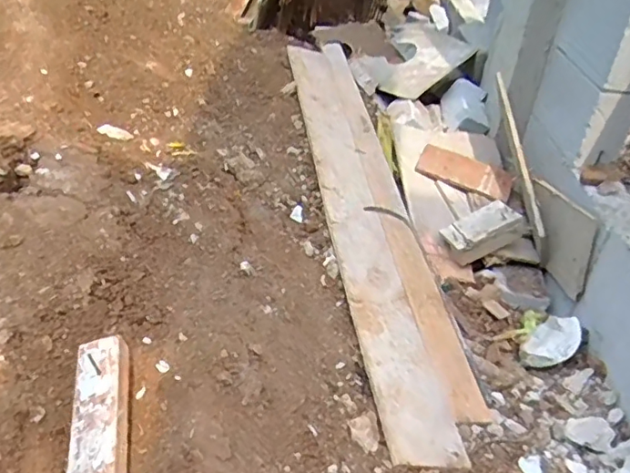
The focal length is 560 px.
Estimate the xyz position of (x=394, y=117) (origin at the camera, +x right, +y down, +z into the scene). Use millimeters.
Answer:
(267, -403, 1898)

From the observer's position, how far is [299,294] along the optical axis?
120.6cm

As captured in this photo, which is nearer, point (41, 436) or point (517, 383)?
point (41, 436)

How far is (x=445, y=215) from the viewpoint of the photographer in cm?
155.5

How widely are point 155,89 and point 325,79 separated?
0.72m

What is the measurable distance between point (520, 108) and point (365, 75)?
22.22 inches

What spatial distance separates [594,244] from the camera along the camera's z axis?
52.31 inches

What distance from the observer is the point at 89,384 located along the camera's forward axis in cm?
66.6

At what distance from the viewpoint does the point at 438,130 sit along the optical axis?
1.90 metres

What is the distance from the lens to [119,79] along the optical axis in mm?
1465

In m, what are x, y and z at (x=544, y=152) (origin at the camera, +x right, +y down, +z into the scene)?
(0.665, -0.243, 1.656)

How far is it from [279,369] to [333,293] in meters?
0.32

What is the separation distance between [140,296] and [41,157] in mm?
397

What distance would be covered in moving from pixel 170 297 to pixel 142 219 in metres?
0.20

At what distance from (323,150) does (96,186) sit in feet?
2.60

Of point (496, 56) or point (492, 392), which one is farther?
point (496, 56)

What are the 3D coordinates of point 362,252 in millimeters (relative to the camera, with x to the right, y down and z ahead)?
(116, 40, 1374)

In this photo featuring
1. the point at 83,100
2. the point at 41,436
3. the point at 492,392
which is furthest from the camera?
the point at 83,100

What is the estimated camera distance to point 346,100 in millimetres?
1923

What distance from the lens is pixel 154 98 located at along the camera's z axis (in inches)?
58.87

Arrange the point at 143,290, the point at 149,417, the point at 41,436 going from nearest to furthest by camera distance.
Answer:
the point at 41,436 → the point at 149,417 → the point at 143,290

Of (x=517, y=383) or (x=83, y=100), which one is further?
(x=83, y=100)

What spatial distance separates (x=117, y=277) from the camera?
897 mm
